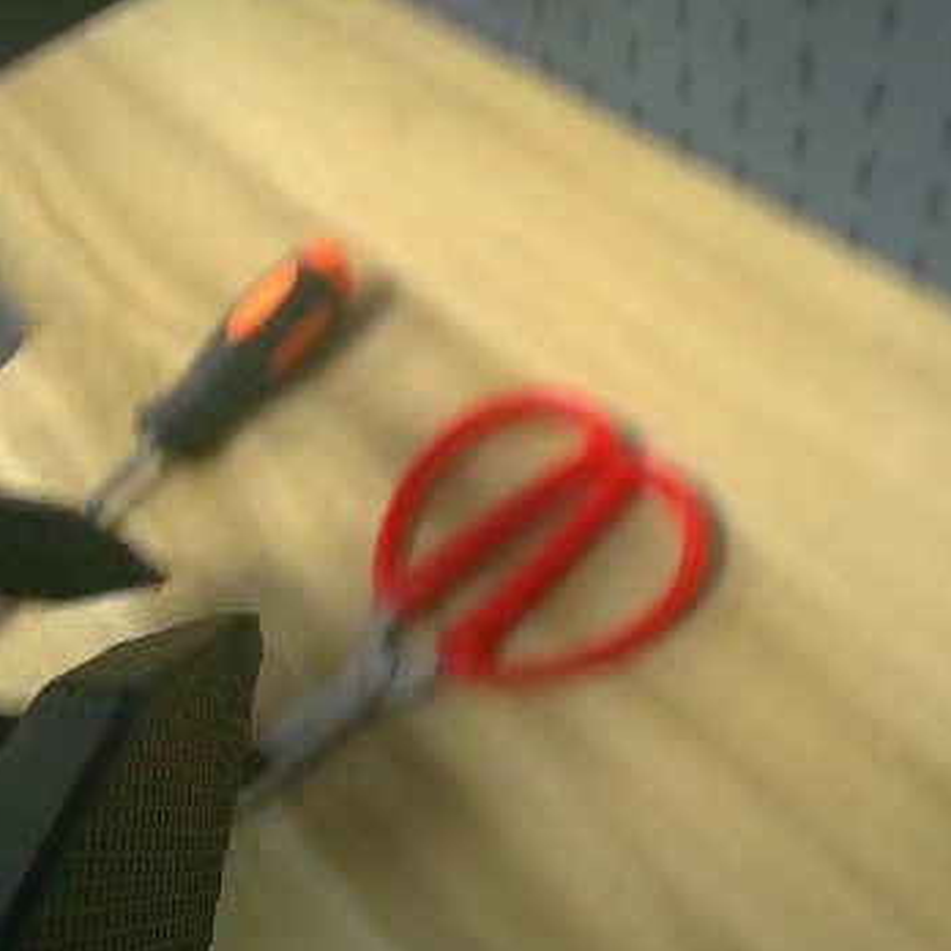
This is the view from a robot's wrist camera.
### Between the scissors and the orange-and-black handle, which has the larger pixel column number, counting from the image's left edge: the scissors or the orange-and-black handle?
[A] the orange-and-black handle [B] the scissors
[B]

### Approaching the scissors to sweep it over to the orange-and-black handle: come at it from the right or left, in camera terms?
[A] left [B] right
[B]

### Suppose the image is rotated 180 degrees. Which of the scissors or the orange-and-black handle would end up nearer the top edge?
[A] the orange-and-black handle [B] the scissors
[B]

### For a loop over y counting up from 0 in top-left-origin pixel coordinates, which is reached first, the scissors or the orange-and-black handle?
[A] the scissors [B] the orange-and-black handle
[B]

